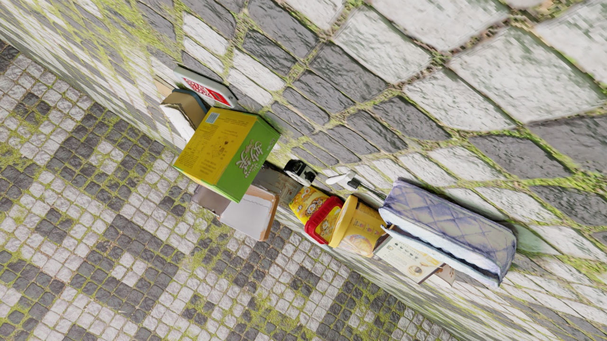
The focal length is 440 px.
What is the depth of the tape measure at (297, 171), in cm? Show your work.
Edges: (287, 162), (313, 181)
Actual size ~ 7.1 cm
Apparent size = sqrt((313 - 287)**2 + (181 - 162)**2) = 32 px
Depth = focal length * actual size / apparent size = 440 * 7.1 / 32 = 97.6 cm
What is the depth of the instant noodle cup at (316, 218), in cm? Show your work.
Edges: (288, 203), (336, 223)
Actual size ~ 13.0 cm
Apparent size = sqrt((336 - 288)**2 + (223 - 203)**2) = 52 px
Depth = focal length * actual size / apparent size = 440 * 13.0 / 52 = 110.0 cm
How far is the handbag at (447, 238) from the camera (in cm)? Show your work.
Edges: (384, 199), (511, 265)
Actual size ~ 21.3 cm
Apparent size = sqrt((511 - 384)**2 + (265 - 199)**2) = 143 px
Depth = focal length * actual size / apparent size = 440 * 21.3 / 143 = 65.5 cm
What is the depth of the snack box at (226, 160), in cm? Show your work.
Edges: (251, 113), (205, 187)
Actual size ~ 17.4 cm
Apparent size = sqrt((251 - 205)**2 + (187 - 113)**2) = 87 px
Depth = focal length * actual size / apparent size = 440 * 17.4 / 87 = 88.0 cm
